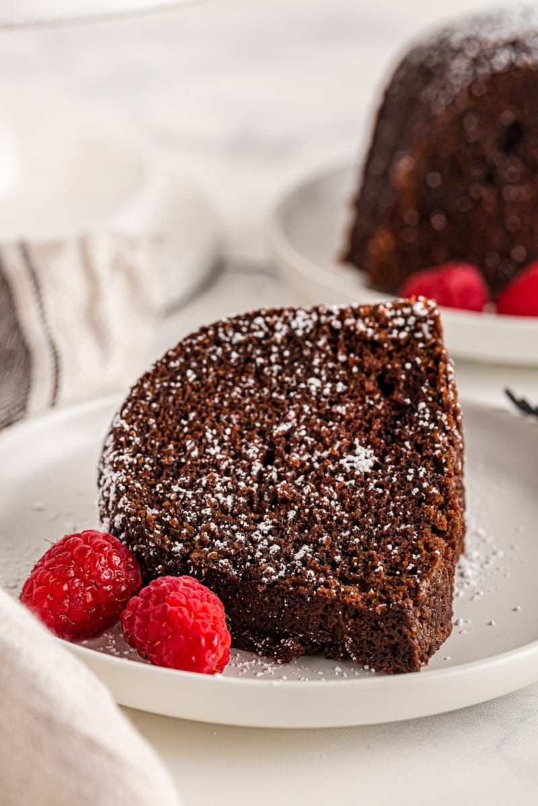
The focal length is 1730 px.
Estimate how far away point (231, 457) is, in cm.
40.6
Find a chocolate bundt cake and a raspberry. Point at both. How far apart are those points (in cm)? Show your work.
Chocolate bundt cake: pixel (302, 479), depth ≈ 40.0 cm
Raspberry: pixel (82, 584), depth ≈ 37.6 cm
Offset across the image ≈ 5.3 cm
Depth offset = 40.0 − 37.6 = 2.4 cm
Total distance = √(offset across the image² + depth offset²) = √(5.3² + 2.4²) = 5.8 cm
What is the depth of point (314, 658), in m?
0.38
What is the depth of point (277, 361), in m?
0.42
